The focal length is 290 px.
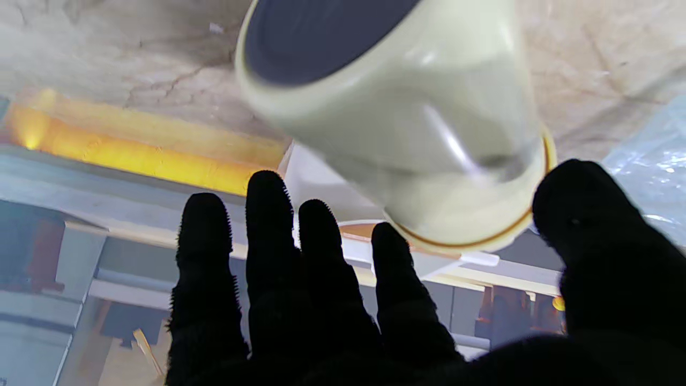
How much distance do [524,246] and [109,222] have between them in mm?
809

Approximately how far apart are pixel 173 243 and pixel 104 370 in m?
0.221

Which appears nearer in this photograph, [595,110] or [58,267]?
[595,110]

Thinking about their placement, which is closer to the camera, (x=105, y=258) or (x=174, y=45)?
(x=174, y=45)

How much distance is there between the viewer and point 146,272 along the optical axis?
0.506 m

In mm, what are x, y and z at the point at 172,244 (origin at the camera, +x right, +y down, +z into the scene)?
(-302, 92, 523)

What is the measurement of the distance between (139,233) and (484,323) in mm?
663

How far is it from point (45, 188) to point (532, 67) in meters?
0.722

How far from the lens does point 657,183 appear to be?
0.230 meters

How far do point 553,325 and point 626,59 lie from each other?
2.090 ft

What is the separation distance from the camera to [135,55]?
0.670 ft

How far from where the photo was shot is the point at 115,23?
172 millimetres

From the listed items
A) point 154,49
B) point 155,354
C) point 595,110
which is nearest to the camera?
point 595,110

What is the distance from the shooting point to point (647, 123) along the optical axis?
0.526ft

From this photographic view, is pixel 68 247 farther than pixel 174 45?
Yes

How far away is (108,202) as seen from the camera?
521mm

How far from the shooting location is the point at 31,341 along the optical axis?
1.506 ft

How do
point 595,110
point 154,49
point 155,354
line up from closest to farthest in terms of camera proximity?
point 595,110, point 154,49, point 155,354

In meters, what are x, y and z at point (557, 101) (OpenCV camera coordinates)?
(0.118, -0.050, 0.158)

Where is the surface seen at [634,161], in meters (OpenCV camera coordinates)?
(0.209, -0.022, 0.205)

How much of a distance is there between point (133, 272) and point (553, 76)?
2.033 ft

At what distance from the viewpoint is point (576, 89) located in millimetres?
146

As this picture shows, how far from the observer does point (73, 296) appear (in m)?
0.483
